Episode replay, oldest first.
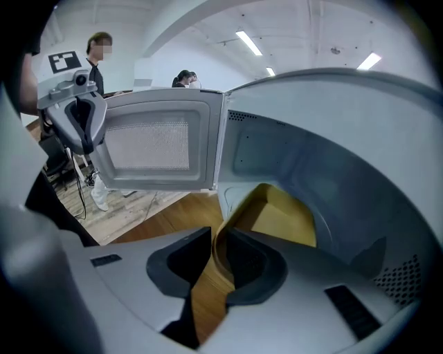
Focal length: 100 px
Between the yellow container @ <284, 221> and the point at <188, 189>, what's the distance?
around 24.4 cm
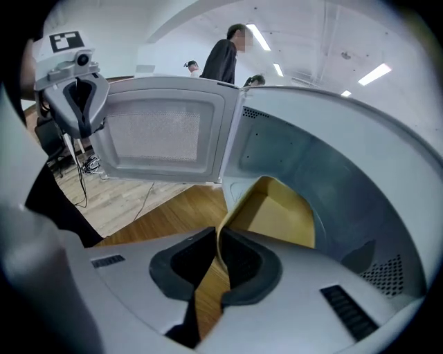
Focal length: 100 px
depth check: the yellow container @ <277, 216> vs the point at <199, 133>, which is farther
the point at <199, 133>
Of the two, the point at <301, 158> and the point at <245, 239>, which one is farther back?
the point at <301, 158>
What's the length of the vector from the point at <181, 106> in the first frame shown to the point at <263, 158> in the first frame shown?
around 23.6 cm
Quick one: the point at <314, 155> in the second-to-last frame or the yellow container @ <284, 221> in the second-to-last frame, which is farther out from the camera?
the point at <314, 155> in the second-to-last frame
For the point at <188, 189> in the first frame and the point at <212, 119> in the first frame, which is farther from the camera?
the point at <188, 189> in the first frame
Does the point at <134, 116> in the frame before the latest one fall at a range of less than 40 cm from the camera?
yes
